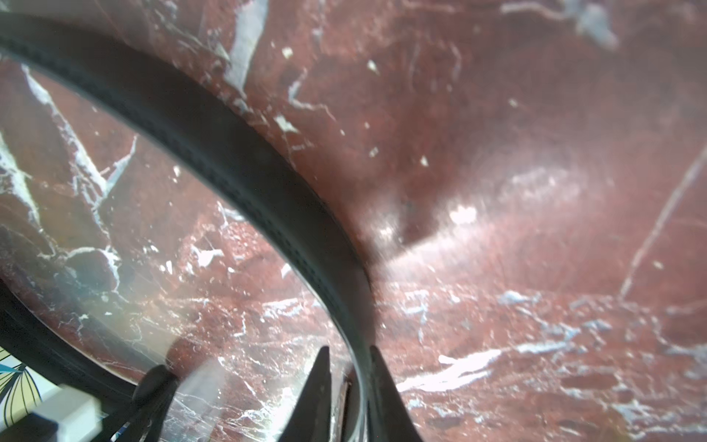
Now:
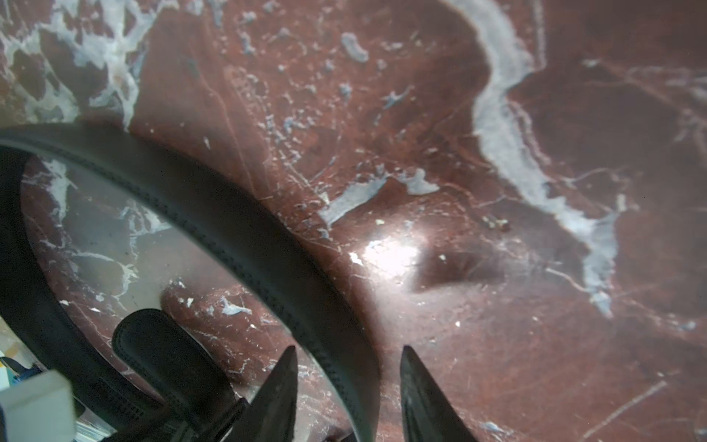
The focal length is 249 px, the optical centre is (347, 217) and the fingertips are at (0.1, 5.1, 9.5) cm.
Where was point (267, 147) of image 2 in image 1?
[138, 6]
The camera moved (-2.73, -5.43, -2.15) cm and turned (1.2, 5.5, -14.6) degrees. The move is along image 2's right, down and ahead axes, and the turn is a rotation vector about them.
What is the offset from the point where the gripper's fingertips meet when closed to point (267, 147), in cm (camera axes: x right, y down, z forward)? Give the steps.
In image 1: (138, 6)
Lens distortion: small
With the camera's turn undone = (138, 6) rotated by (-1.2, -5.5, 14.6) degrees = (164, -52)
Shift in y = -52 - 147 = -199 px
Pixels from centre = -52 - 217 = -269 px
Depth = (focal length * move down - pixels from centre * move ahead) / shift = (249 * (-5.43) - (-269) * (-2.15)) / (-199) = (-1352.07 - 578.35) / (-199) = -1930.42 / (-199) = 9.7 cm
Right of the camera = (x - centre x) * depth / focal length = (267 - 347) * 9.7 / 249 = -3.1 cm
Down from the camera = (y - centre y) * depth / focal length = (147 - 217) * 9.7 / 249 = -2.7 cm
Offset = (right, down, depth) - fingertips = (-3.1, -2.7, 9.7) - (0.1, 5.1, 9.5) = (-3.2, -7.8, 0.2) cm
Between the fingers? no
